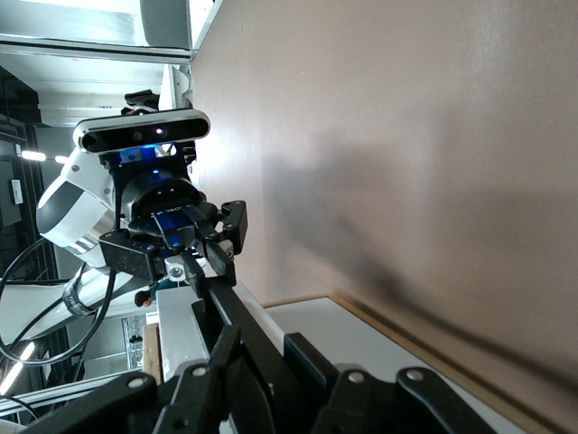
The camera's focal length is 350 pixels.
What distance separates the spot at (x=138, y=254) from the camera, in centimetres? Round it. around 29 cm
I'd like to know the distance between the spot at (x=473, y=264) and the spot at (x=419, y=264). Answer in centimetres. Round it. around 5 cm
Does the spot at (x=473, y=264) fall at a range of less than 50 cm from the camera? yes
